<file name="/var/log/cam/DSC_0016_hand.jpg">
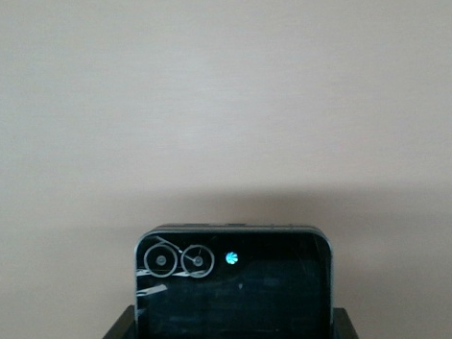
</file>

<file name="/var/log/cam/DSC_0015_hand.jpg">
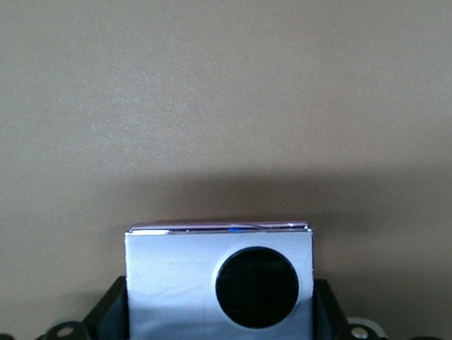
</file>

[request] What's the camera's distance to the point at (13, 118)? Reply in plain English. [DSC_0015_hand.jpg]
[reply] 6.1 inches or so.
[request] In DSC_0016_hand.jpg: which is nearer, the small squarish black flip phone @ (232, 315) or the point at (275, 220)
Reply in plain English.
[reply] The small squarish black flip phone @ (232, 315) is nearer the lens.
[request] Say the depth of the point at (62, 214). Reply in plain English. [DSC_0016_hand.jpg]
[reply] Estimated at 9.1 inches.
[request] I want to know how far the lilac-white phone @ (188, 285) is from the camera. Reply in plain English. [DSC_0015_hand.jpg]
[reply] 5.2 inches.
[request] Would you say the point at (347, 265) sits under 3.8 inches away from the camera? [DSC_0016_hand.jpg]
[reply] No
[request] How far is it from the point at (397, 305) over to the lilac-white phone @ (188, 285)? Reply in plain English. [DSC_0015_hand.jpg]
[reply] ~4.1 inches
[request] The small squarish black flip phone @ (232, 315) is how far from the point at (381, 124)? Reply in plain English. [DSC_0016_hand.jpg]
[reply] It comes to 5.8 inches.
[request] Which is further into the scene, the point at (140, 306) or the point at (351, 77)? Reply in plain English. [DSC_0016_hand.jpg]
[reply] The point at (351, 77) is more distant.
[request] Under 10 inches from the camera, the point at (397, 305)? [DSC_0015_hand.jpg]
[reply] Yes
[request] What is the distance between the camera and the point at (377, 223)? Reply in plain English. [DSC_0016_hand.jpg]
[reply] Depth: 8.6 inches.
